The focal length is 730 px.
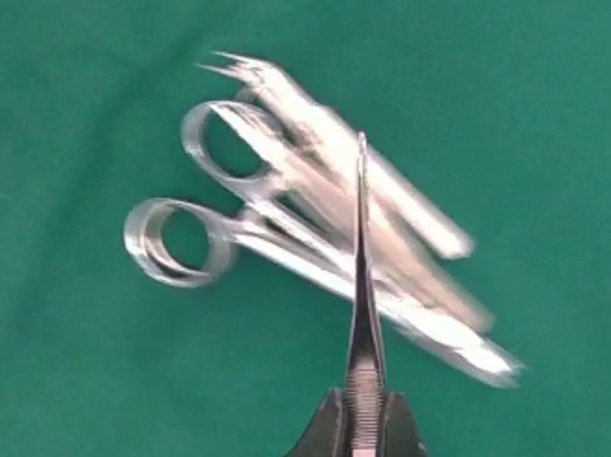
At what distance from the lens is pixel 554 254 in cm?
30.0

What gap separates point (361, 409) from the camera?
0.13m

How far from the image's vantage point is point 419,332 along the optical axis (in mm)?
278

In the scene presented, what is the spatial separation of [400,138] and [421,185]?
1.9cm

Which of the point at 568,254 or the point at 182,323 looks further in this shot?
the point at 568,254

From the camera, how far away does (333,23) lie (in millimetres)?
276

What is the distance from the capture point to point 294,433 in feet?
0.88

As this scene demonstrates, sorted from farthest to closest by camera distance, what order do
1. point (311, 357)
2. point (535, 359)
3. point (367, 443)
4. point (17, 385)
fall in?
1. point (535, 359)
2. point (311, 357)
3. point (17, 385)
4. point (367, 443)

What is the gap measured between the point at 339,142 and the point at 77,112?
0.282 ft

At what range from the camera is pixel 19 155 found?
0.25 m

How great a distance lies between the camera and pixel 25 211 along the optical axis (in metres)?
0.25

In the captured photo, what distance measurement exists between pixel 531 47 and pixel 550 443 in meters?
0.17

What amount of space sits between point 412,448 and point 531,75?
228 millimetres

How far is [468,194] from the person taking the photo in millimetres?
289

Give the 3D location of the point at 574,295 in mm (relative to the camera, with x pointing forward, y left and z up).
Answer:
(302, -115, -28)

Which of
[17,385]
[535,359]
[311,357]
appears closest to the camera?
[17,385]

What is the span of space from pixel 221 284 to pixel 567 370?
0.15 m

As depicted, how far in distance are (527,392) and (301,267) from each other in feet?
0.37

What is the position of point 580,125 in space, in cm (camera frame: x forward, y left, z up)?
(30.4, -11.6, 4.4)

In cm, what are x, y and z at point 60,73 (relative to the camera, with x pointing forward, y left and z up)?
(25.1, 7.7, 4.8)

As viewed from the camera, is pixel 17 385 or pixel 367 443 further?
pixel 17 385

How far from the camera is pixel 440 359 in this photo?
11.20 inches

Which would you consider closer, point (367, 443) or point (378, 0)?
point (367, 443)
